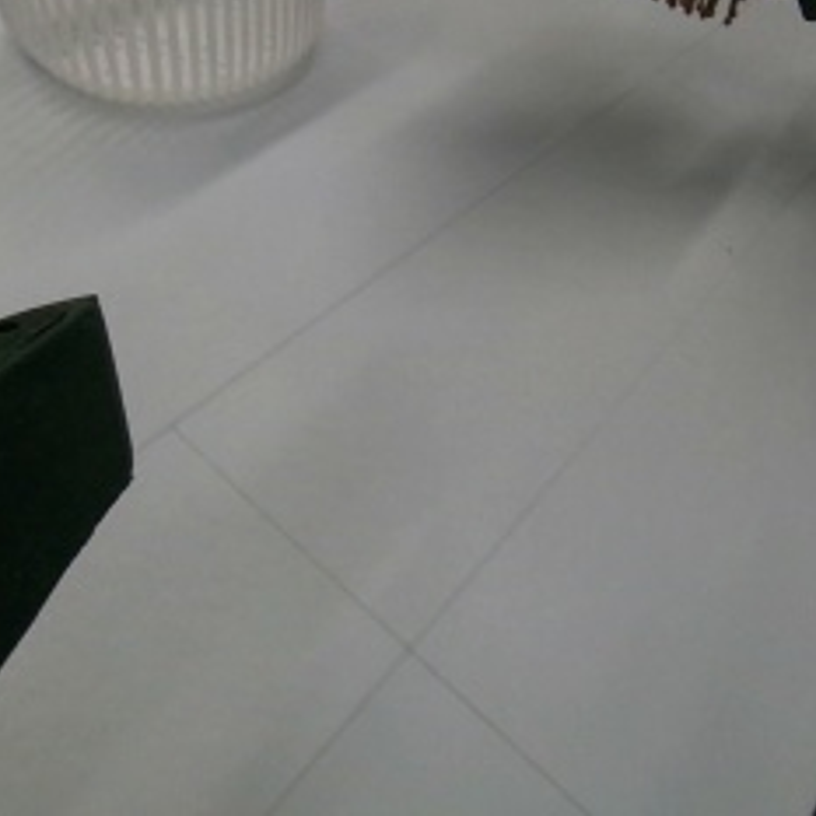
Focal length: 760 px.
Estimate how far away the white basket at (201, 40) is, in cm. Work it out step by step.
Real size ~ 10.8 cm
Edges: (19, 42), (313, 42)
Size in pixels = 313 - 19 = 294 px
Distance from the camera = focal length * real size / size in pixels = 760 * 10.8 / 294 = 27.9 cm
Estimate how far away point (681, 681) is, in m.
0.213
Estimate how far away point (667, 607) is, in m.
0.224
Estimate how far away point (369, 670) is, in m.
0.195
